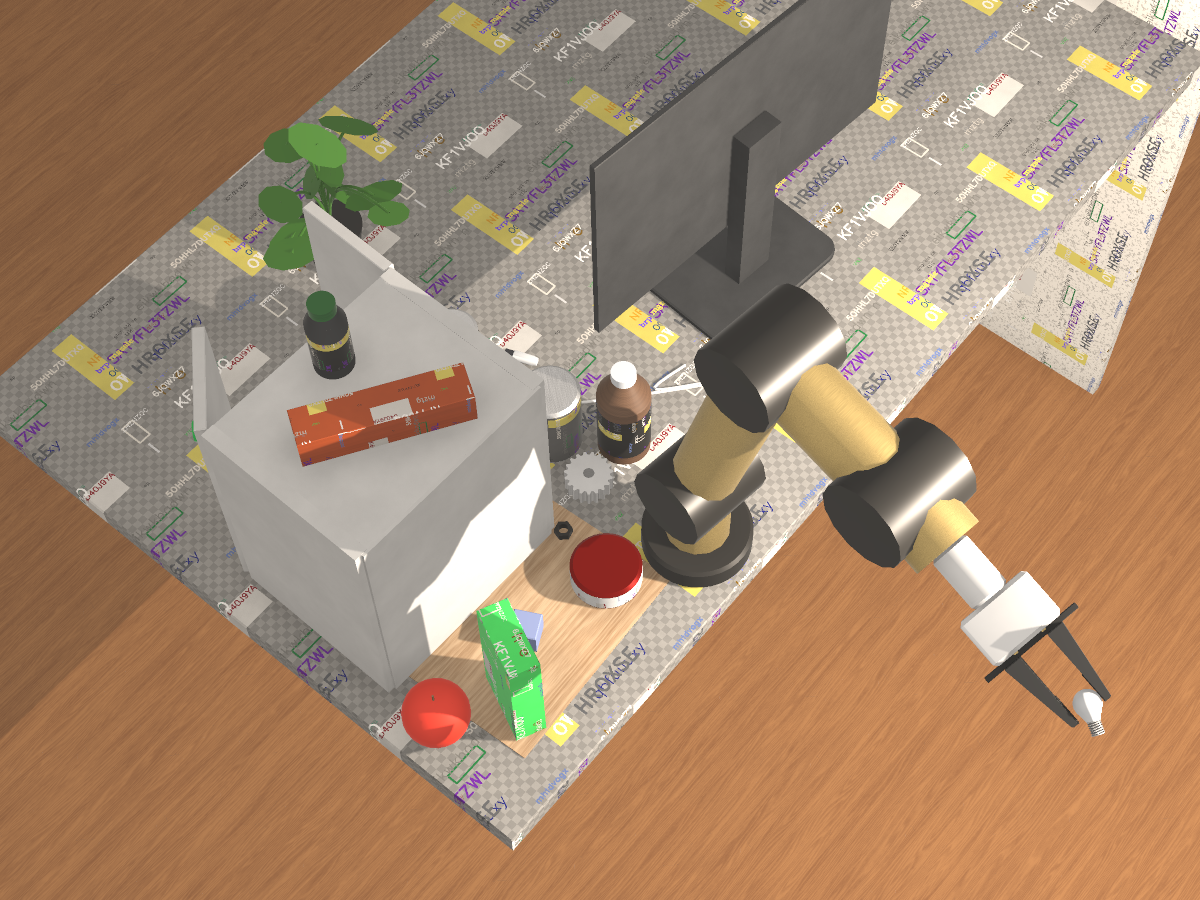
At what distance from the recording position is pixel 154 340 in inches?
100.26

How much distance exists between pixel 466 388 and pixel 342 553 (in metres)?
0.211

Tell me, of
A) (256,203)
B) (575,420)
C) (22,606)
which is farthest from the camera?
(22,606)

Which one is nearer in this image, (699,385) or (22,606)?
(699,385)

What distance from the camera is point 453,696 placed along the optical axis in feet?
7.274

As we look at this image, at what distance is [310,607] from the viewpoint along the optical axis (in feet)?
7.455

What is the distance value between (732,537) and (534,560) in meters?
0.235

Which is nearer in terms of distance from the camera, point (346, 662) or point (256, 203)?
point (346, 662)

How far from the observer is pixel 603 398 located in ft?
7.720

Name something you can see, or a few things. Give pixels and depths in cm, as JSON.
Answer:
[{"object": "gear", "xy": [588, 477], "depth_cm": 243.4}, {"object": "monitor", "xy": [732, 169], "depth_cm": 239.4}]

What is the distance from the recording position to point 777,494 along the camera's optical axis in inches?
95.25

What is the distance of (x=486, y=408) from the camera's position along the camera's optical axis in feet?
6.910

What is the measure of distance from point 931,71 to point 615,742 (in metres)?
1.146

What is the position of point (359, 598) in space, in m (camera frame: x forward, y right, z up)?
(2.102, -0.250, -0.155)

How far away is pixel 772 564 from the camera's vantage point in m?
3.333

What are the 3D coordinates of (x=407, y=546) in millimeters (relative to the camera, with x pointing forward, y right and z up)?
(2088, -199, -100)

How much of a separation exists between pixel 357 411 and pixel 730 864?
4.248 ft

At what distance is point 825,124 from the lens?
2518 mm
